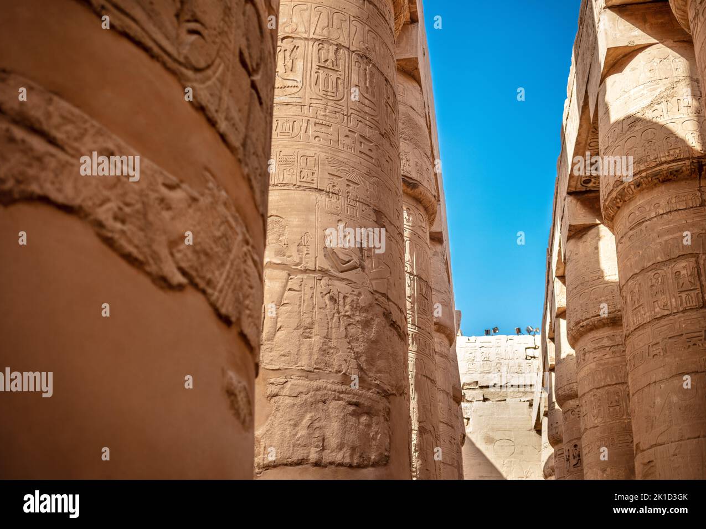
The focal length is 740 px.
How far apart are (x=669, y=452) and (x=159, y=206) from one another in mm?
6674

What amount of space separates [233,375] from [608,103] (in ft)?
26.2

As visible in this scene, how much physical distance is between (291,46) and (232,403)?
12.0ft

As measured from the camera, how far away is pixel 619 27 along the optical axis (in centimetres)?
838

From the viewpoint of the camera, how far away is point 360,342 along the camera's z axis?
4.07 metres

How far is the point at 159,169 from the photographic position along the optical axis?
127 cm

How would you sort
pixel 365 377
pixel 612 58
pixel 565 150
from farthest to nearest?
pixel 565 150
pixel 612 58
pixel 365 377

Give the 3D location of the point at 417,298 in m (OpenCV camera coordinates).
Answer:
(0.77, 0.41, 8.82)

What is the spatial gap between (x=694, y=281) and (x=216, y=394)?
6.66 m

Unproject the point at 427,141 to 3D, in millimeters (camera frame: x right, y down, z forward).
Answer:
(992, -1635, 9840)

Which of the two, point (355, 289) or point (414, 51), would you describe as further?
point (414, 51)

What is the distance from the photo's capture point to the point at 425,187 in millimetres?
9239

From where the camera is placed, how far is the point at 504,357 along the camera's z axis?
78.3 feet

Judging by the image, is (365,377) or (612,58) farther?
(612,58)

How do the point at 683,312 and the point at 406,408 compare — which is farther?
the point at 683,312

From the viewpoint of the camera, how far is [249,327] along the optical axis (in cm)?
161

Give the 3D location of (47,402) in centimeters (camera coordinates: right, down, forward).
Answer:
(-40, 18, 97)

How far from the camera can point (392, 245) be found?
181 inches

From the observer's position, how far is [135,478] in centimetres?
109

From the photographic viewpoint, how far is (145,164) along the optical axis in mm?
1245

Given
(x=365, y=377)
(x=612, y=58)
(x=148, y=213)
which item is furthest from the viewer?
(x=612, y=58)

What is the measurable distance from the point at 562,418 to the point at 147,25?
14258 millimetres

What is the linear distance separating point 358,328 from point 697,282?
14.3 feet
